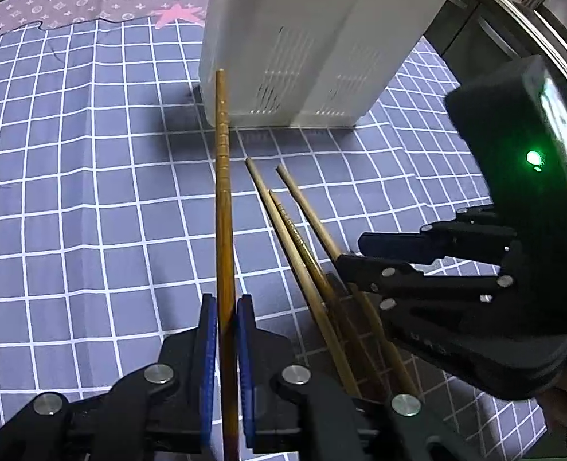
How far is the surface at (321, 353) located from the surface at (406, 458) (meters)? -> 0.153 metres
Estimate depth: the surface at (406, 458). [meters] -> 0.057 metres
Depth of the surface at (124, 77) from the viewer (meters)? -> 0.245 metres
